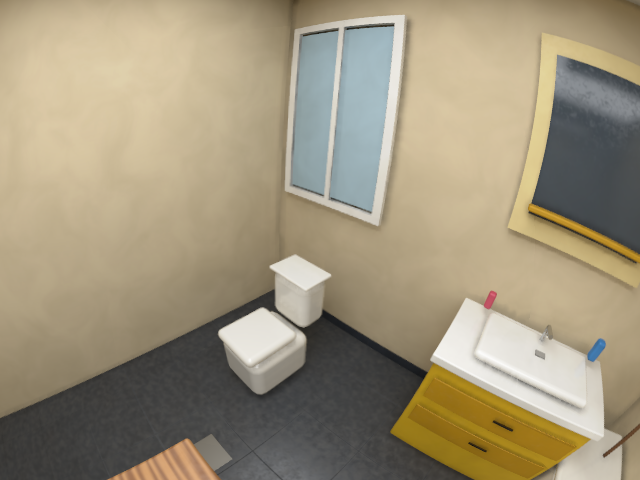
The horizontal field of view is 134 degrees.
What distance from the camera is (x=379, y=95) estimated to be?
1.41 metres

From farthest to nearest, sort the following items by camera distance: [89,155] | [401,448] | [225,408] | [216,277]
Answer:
[216,277]
[225,408]
[401,448]
[89,155]

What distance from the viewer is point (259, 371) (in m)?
1.47

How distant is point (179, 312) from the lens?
191.7 centimetres

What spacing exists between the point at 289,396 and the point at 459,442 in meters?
1.13

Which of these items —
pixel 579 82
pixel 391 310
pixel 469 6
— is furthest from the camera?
pixel 391 310

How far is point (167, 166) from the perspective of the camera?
1480 millimetres

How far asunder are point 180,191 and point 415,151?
4.842ft

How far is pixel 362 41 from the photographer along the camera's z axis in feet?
4.39

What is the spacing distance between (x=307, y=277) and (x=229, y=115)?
3.965 feet

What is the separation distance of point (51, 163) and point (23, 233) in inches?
16.81

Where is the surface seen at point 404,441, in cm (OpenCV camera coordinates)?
(53.5, 127.6, 134.5)

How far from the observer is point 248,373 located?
4.905 feet

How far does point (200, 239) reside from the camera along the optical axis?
1867 mm

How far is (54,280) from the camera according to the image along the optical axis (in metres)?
1.08

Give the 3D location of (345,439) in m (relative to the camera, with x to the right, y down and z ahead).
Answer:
(0.158, 1.237, 1.377)

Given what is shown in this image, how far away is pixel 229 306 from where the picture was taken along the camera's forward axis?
2.32m

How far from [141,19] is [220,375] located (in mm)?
2365

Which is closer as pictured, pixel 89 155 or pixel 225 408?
pixel 89 155

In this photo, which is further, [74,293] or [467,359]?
[74,293]

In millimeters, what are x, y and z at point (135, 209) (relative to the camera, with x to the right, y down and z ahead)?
(-1135, -188, 1410)

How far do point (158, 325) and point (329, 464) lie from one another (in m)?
1.57

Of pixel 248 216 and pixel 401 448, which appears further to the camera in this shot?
pixel 248 216
